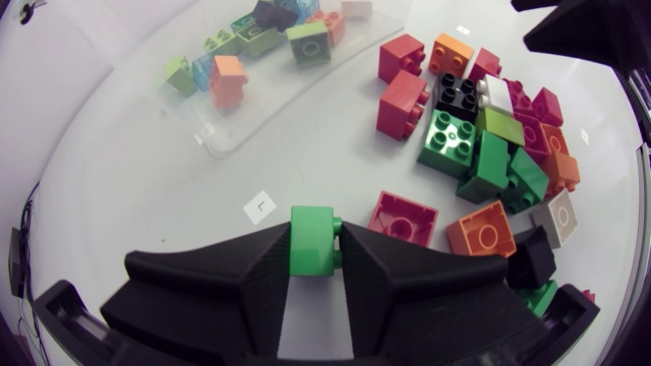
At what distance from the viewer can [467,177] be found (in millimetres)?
114

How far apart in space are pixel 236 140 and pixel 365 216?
0.335 ft

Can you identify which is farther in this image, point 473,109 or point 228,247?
point 473,109

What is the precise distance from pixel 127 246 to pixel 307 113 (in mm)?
192

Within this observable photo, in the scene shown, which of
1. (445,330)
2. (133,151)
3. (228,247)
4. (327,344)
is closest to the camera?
(445,330)

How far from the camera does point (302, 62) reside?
0.147 m

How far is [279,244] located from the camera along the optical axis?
74 mm

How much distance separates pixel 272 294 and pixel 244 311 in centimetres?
2.6

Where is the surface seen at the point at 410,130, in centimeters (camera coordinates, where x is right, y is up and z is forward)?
(6.0, 2.3, 13.8)

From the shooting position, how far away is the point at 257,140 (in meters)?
0.162

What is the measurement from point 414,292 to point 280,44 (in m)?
0.133

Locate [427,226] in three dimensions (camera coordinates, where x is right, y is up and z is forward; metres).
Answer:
(0.056, -0.030, 0.103)

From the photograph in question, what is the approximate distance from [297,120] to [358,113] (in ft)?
0.145

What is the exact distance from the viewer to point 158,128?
0.624ft

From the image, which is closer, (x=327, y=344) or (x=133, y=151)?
(x=327, y=344)

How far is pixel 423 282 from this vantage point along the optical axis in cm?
3.6

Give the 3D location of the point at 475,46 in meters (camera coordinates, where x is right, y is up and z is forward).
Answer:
(0.173, 0.130, 0.180)

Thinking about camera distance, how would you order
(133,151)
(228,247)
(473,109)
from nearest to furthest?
(228,247) < (473,109) < (133,151)

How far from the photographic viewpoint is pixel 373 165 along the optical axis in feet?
0.465

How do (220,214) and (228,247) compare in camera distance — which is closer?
(228,247)

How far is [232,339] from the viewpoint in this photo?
32 millimetres

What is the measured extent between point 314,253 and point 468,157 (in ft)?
0.332

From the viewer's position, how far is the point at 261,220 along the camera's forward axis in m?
0.137
